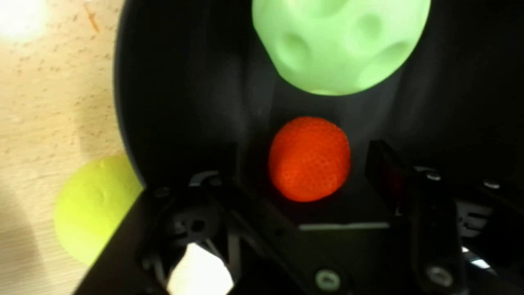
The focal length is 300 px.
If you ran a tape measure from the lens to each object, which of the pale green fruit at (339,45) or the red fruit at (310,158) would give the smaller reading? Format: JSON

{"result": "the pale green fruit"}

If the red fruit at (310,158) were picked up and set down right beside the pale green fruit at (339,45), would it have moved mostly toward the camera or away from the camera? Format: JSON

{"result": "toward the camera"}

